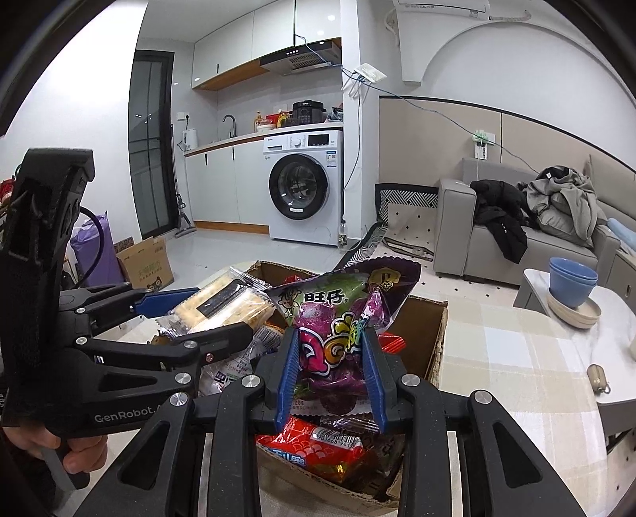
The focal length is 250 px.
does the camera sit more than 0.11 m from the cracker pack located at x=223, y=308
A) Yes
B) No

A

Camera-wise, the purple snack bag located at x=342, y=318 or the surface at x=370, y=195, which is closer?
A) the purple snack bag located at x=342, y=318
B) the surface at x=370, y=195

A

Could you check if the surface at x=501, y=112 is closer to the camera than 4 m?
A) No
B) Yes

B

